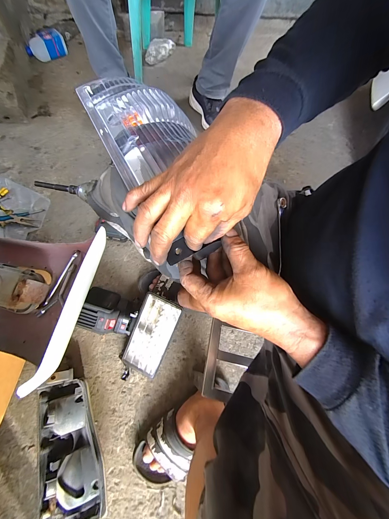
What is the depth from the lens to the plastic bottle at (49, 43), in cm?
115.7
